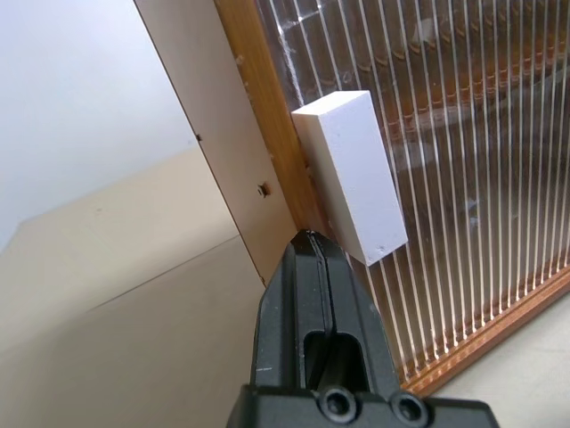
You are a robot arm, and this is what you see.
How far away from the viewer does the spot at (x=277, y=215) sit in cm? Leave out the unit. 11.8
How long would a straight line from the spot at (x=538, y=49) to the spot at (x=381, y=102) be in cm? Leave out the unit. 7.6
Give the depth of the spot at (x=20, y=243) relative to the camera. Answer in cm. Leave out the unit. 52.2
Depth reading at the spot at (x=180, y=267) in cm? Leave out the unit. 33.9
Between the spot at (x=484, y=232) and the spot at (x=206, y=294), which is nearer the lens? spot at (x=484, y=232)
